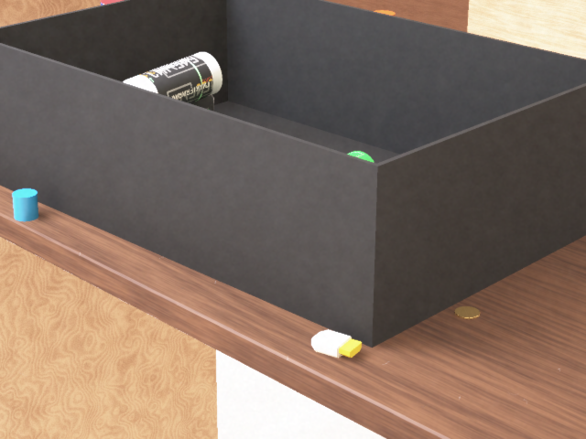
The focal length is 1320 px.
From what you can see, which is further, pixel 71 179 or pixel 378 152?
pixel 378 152

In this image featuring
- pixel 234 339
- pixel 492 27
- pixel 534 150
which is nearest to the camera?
pixel 234 339

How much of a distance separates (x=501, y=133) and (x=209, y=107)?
1.624ft

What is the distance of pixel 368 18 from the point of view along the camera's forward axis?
5.198 ft

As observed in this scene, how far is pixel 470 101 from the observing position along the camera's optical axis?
151.2 centimetres

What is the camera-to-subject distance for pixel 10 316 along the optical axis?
6.404 feet

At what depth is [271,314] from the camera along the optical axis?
1.221m

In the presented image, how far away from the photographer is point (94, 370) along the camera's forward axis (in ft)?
6.894

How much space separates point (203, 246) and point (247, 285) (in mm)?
64

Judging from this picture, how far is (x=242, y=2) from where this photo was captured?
68.04 inches

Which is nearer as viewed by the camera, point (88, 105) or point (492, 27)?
point (88, 105)

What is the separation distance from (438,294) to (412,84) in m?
0.418

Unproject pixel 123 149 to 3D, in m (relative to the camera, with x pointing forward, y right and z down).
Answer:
(1.334, -0.171, -0.071)

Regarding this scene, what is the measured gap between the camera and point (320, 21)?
5.384 ft

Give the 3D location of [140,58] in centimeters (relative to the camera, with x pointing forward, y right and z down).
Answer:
(166.7, -19.2, -20.2)

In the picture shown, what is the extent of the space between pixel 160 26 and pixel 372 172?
653mm

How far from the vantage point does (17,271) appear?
6.356 feet

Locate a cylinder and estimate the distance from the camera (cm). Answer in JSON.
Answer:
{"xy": [25, 205], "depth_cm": 141.2}
